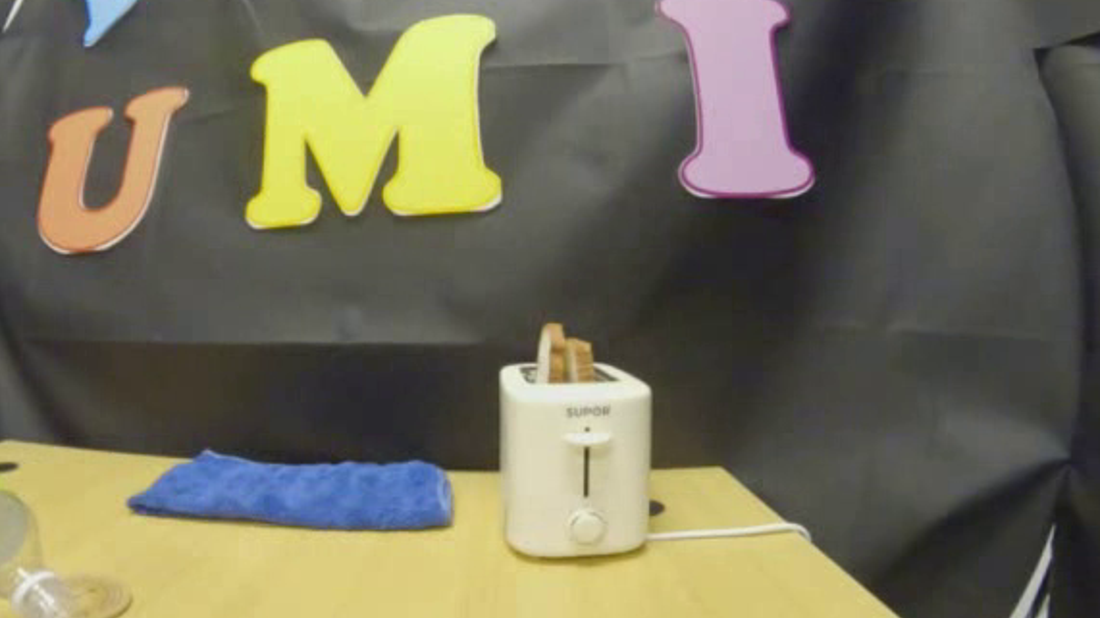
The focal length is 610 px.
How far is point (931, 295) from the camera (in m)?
0.576
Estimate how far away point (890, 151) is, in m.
0.566
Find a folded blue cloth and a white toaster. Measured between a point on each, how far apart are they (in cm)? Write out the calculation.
Folded blue cloth: at (295, 493), depth ≈ 63.6 cm
White toaster: at (575, 455), depth ≈ 49.5 cm
Difference across the image ≈ 29.2 cm
Depth difference = 63.6 − 49.5 = 14.1 cm
Distance = √(difference across the image² + depth difference²) = √(29.2² + 14.1²) = 32.4 cm
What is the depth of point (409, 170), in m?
0.738
